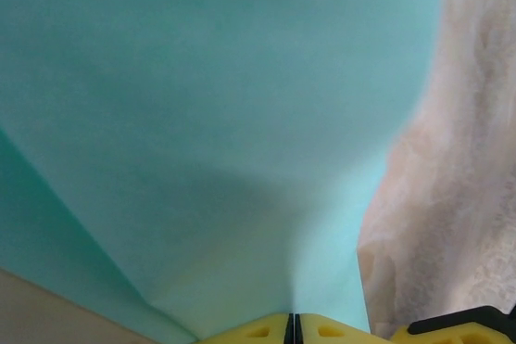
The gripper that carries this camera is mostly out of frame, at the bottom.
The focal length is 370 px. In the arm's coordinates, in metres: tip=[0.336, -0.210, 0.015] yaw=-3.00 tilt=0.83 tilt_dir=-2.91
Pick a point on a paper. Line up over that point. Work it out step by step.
Paper: at (210, 119)
Spot straight below the gripper: (287, 326)
Gap right in the picture ≈ -0.019 m
Gap up in the picture ≈ 0.056 m
Picture right, in the arm's axes = (cos(yaw), sin(yaw)) = (cos(-3.00), sin(-3.00)) = (-0.990, -0.141)
Picture up, in the arm's axes = (-sin(yaw), cos(yaw)) = (0.141, -0.990)
Move = gap right × picture right + gap up × picture up = -0.019 × (-0.990, -0.141) + 0.056 × (0.141, -0.990) = (0.027, -0.053) m
Goal = tip + move = (0.336, -0.210) + (0.027, -0.053) = (0.363, -0.263) m
Distance to move = √(0.027² + (-0.053)²) = 0.059 m
Lined up before moving (within 0.02 m)? 0.059 ≥ 0.02, so no
